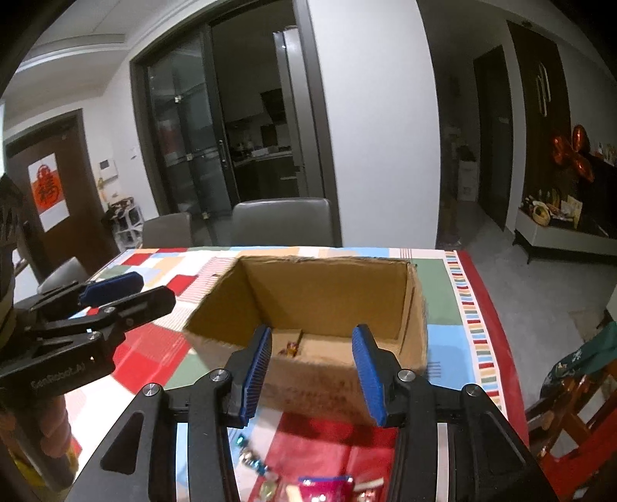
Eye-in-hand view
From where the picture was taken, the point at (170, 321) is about 456 mm away.
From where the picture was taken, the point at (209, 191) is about 1656 mm away.
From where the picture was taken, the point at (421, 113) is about 937 mm away.
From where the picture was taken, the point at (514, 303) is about 1163 mm away.
